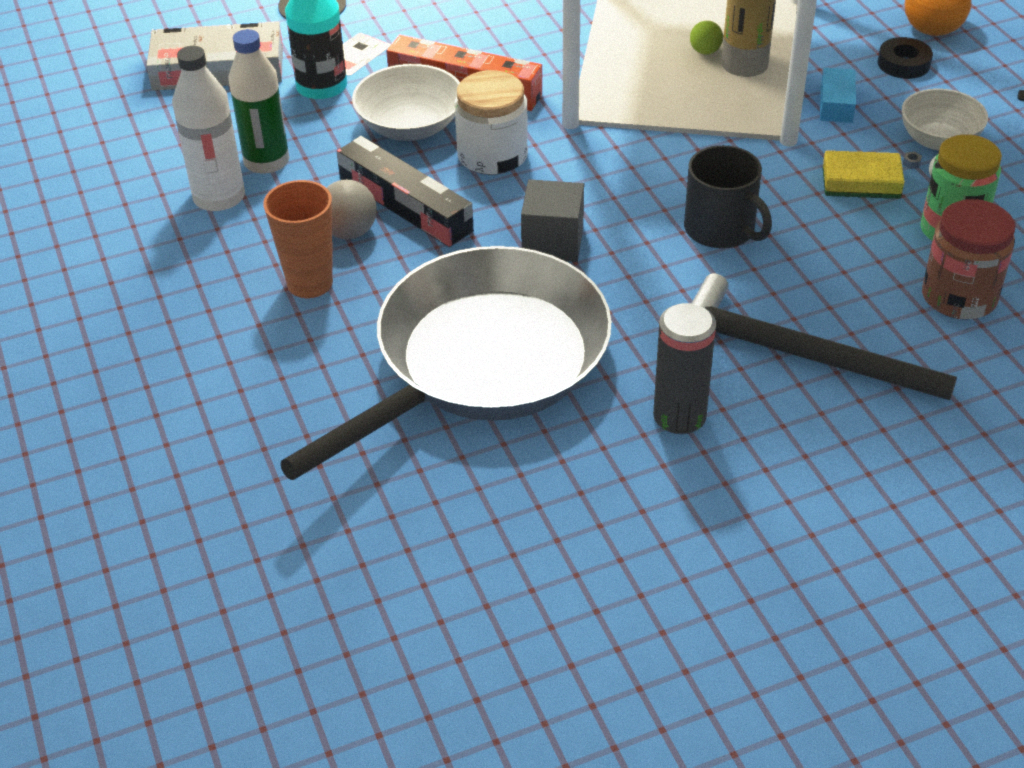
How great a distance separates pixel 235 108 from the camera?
176.0cm

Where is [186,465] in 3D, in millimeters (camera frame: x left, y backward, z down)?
(319, -1486, 80)

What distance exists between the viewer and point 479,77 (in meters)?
1.77

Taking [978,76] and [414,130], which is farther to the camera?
[978,76]

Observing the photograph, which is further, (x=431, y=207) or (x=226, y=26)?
(x=226, y=26)

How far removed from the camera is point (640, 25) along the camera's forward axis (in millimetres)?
2009

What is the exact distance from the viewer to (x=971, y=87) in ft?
6.26

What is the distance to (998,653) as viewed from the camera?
1.31 m

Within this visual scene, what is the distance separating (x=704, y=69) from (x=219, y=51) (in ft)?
2.03

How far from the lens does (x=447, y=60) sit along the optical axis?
189.1 cm

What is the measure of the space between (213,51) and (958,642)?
117.5 cm

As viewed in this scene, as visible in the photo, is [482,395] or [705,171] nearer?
[482,395]

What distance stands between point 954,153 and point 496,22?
2.241 ft

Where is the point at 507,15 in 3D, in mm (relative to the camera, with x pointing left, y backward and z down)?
(6, -2046, -497)

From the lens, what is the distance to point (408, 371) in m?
1.56

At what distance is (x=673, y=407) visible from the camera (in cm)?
147.2

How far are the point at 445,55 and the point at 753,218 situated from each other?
467mm
